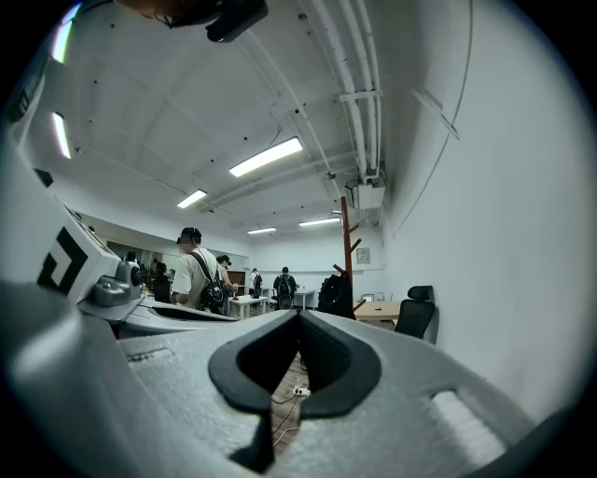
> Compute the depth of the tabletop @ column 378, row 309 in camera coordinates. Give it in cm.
187.8
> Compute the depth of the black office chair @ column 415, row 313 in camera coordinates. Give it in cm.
111.0
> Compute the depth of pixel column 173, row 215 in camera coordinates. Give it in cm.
377.6
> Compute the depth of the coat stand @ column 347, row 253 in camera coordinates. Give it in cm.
65.0
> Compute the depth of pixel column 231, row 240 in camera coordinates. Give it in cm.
533.0
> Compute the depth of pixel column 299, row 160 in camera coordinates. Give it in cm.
265.0
